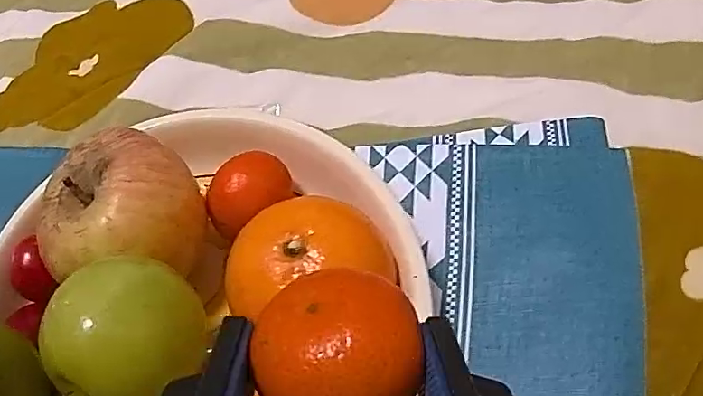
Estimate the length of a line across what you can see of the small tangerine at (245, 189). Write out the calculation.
Physical span ≈ 3.7 cm
Endpoints: (210, 216), (283, 162)
Span in the image = √((283 − 210)² + (216 − 162)²) = 91 px
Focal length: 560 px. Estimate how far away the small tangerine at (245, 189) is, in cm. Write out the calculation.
Distance from the camera = focal length × physical span ÷ span in the image = 560 × 3.7 ÷ 91 = 22.8 cm
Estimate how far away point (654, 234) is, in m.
0.398
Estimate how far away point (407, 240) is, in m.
0.196
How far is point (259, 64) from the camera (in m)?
0.599
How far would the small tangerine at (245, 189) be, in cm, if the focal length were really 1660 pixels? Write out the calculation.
Distance from the camera = focal length × physical span ÷ span in the image = 1660 × 3.7 ÷ 91 = 67.5 cm
